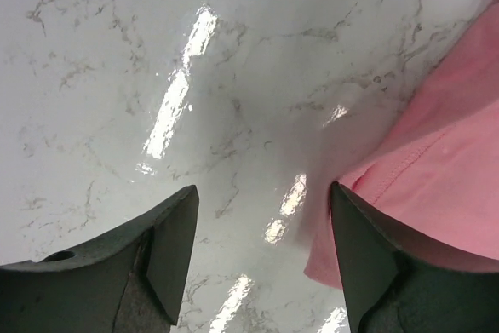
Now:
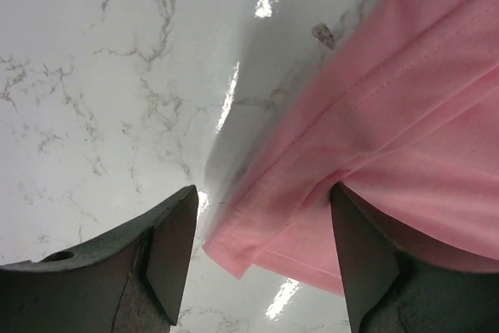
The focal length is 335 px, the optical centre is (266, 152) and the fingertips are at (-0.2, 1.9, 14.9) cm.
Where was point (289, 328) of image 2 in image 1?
[313, 287]
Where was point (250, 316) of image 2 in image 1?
[274, 279]
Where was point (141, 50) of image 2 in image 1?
out of view
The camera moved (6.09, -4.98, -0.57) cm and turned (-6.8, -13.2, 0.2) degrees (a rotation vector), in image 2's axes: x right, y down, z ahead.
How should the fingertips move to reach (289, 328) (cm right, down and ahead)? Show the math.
Same point in image 1: (313, 287)
Lens distortion: small
Without the rotation = (313, 287) rotated by (6.8, 13.2, -0.2) degrees = (393, 249)
Disparity in x = 393 − 289 = 104 px
Pixels from centre = 393 − 266 = 127 px
Depth = (focal length × move right − pixels from centre × move ahead) / disparity = (335 × 6.09 − 127 × (-0.57)) / 104 = (2040.15 − (-72.39)) / 104 = 2112.54 / 104 = 20.3 cm
Right of the camera = (x − centre x) × depth / focal length = (289 − 266) × 20.3 / 335 = 1.4 cm
Down from the camera = (y − centre y) × depth / focal length = (328 − 152) × 20.3 / 335 = 10.7 cm
From the fingertips = (right, down, depth) − fingertips = (1.4, 10.7, 20.3) − (-0.2, 1.9, 14.9) = (1.6, 8.8, 5.4) cm
Between the fingers? no
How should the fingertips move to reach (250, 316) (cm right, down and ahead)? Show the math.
Same point in image 1: (274, 279)
Lens distortion: small
Without the rotation = (274, 279) rotated by (6.8, 13.2, -0.2) degrees = (352, 238)
Disparity in x = 352 − 250 = 102 px
Pixels from centre = 352 − 266 = 86 px
Depth = (focal length × move right − pixels from centre × move ahead) / disparity = (335 × 6.09 − 86 × (-0.57)) / 102 = (2040.15 − (-49.02)) / 102 = 2089.17 / 102 = 20.5 cm
Right of the camera = (x − centre x) × depth / focal length = (250 − 266) × 20.5 / 335 = -1.0 cm
Down from the camera = (y − centre y) × depth / focal length = (316 − 152) × 20.5 / 335 = 10.0 cm
From the fingertips = (right, down, depth) − fingertips = (-1.0, 10.0, 20.5) − (-0.2, 1.9, 14.9) = (-0.8, 8.1, 5.6) cm
Between the fingers? no
